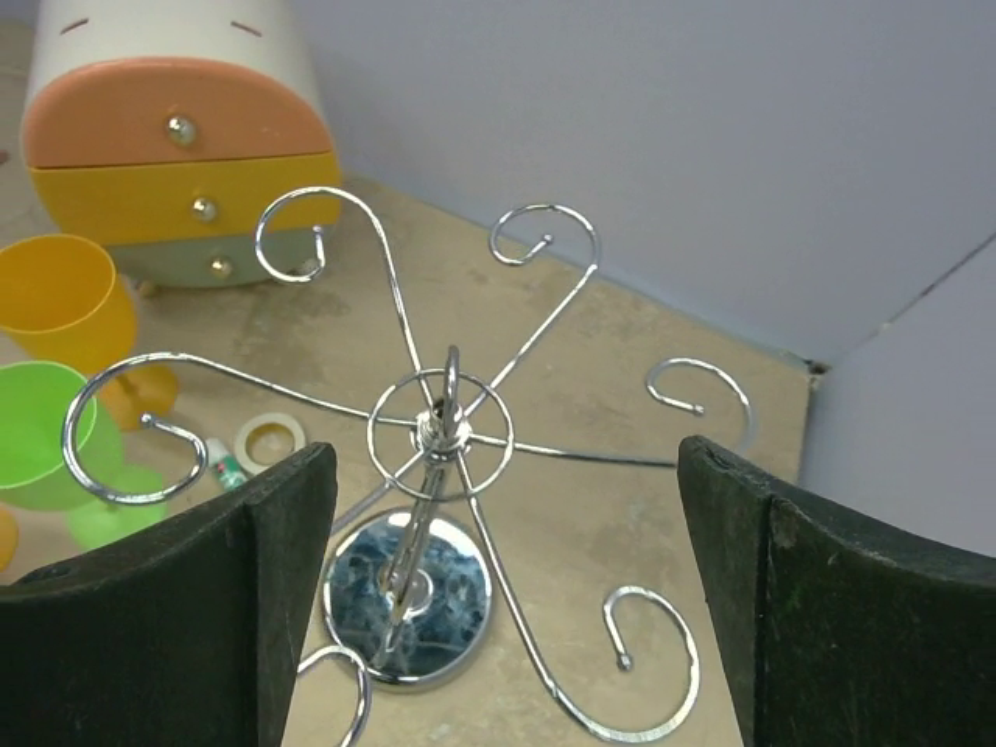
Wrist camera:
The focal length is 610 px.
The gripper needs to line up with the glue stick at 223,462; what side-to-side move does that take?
Left 0.243 metres.
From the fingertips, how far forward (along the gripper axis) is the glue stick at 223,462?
Around 0.191 metres.
